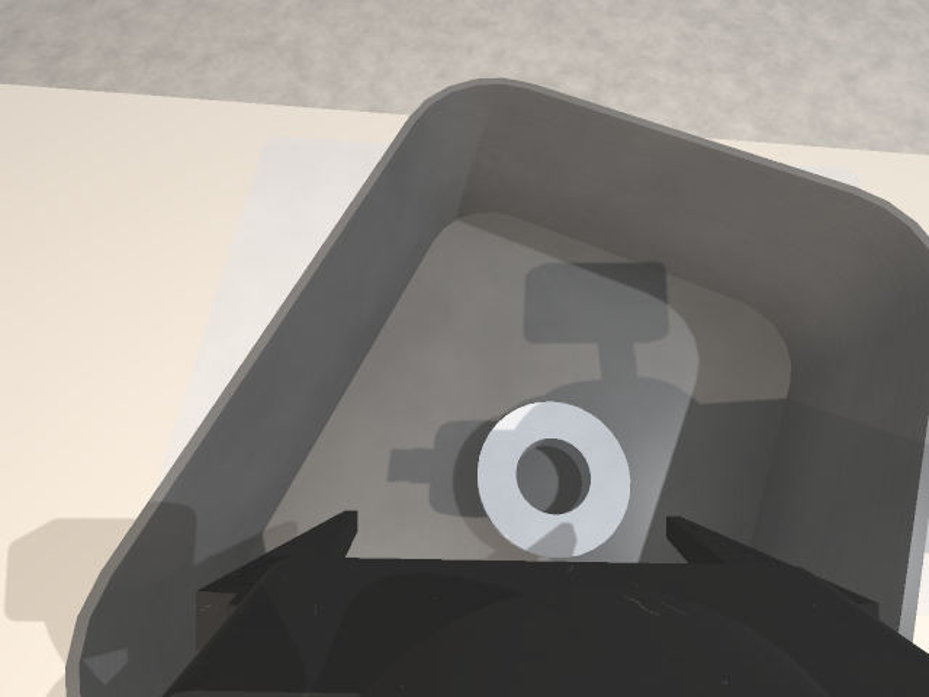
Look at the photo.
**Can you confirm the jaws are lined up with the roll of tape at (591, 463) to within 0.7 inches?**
no

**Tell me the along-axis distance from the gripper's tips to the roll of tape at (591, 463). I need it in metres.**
0.052 metres or so.

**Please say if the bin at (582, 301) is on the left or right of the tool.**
Going by the photo, right.

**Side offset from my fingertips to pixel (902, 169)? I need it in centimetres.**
Roughly 24.7 centimetres to the right for pixel (902, 169).

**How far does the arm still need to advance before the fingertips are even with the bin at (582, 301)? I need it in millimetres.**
Around 104 millimetres forward.

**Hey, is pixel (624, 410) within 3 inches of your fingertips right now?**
no

